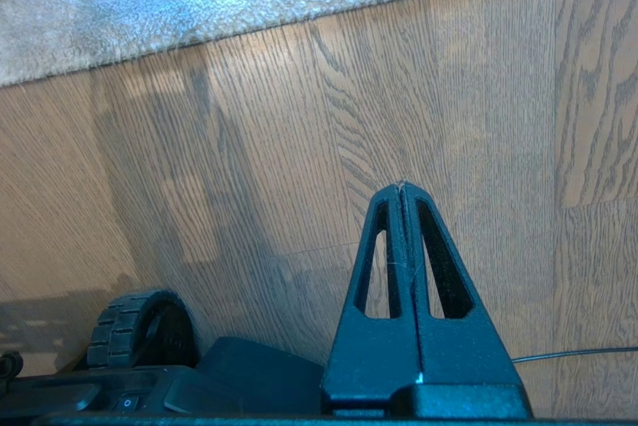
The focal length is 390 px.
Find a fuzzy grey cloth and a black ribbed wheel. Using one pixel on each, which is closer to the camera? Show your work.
Fuzzy grey cloth: at (55, 35), depth ~ 39.7 cm
Black ribbed wheel: at (143, 331), depth ~ 46.1 cm
Comparison: 39.7 < 46.1
Closer to the camera: fuzzy grey cloth
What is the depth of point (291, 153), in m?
0.46
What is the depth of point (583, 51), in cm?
40.5
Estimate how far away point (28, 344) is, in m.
0.59
